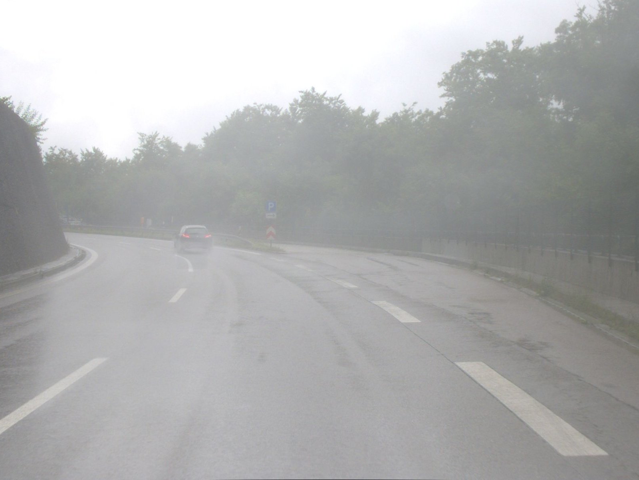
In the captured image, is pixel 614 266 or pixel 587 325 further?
pixel 614 266

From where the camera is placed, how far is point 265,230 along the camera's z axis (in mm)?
73721

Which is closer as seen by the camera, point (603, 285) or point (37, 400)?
point (37, 400)

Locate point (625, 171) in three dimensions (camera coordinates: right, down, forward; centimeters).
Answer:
(1215, -269, 5428)

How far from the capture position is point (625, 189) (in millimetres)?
54600

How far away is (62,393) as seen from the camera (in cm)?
1213

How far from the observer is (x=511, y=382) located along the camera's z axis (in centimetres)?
1277

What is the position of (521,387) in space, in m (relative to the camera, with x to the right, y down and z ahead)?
(1.87, 1.36, 12.67)

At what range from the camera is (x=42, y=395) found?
11902mm

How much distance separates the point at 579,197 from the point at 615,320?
1331 inches

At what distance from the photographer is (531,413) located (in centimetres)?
1075

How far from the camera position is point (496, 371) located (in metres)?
13.8

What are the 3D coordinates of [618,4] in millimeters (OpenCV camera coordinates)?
(15350, -12022, 70349)

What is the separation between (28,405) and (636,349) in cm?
802

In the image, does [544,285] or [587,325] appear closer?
[587,325]

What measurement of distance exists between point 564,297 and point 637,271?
10.6ft

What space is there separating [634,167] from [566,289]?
97.3 feet

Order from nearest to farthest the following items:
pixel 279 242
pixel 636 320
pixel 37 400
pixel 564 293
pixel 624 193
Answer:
pixel 37 400 → pixel 636 320 → pixel 564 293 → pixel 624 193 → pixel 279 242

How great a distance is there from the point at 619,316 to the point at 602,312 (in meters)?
1.67

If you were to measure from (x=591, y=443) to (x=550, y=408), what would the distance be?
5.13ft

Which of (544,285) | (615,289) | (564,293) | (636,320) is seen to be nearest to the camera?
(636,320)

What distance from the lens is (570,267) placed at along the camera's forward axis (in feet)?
110

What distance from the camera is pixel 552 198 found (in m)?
55.1
